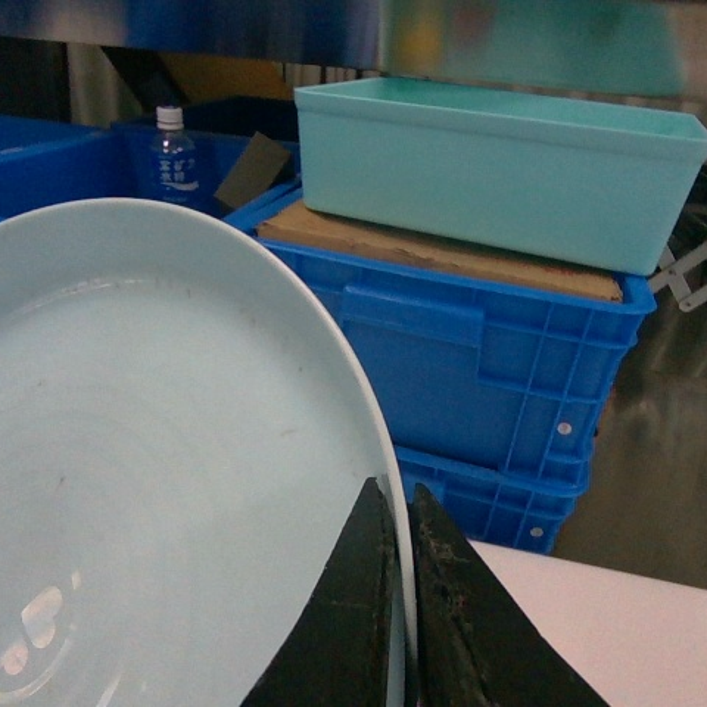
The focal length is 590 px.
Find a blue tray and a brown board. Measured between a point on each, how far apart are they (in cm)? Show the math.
Blue tray: at (448, 361), depth ≈ 45.2 cm
Brown board: at (433, 255), depth ≈ 47.6 cm
Offset in the image plane ≈ 8.6 cm
Depth offset = 47.6 - 45.2 = 2.4 cm
Distance = √(offset in the image plane² + depth offset²) = √(8.6² + 2.4²) = 8.9 cm
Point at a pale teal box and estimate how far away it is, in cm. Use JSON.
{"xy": [500, 164], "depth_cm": 44.9}
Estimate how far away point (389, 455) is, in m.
0.093
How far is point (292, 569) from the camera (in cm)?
10.7
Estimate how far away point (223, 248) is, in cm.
12.0
